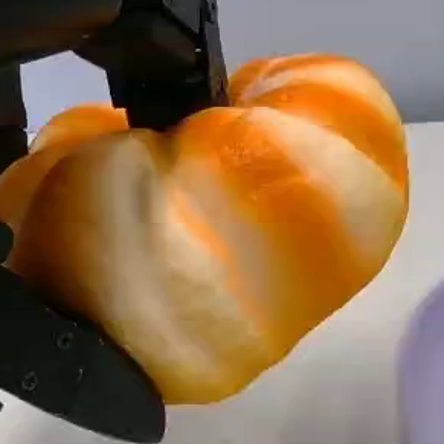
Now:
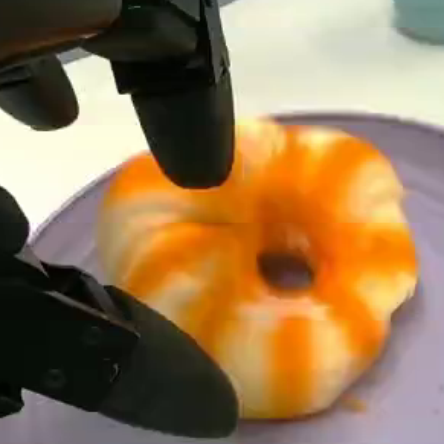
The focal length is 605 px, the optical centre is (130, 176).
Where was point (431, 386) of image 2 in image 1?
out of view
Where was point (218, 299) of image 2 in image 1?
out of view
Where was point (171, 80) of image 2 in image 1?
moved
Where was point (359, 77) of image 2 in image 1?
out of view
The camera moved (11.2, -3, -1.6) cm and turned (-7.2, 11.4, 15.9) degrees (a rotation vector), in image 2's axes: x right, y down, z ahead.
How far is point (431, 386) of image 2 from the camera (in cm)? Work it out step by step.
In image 1: out of view, so can't triangulate
Estimated depth ≈ 17.2 cm
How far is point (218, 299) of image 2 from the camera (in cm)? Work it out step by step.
In image 1: out of view, so can't triangulate
Estimated depth ≈ 17.3 cm
